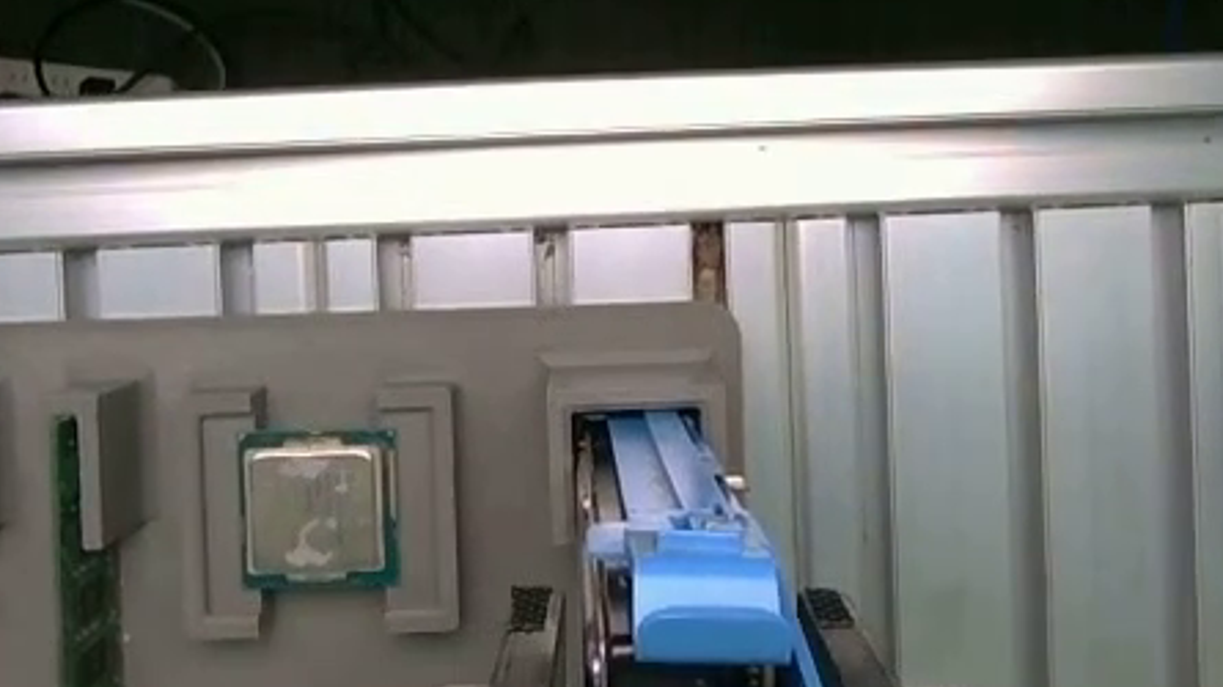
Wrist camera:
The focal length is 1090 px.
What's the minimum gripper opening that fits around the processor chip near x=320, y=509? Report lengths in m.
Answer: 0.035 meters
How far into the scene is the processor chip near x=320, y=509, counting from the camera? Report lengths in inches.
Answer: 10.1 inches
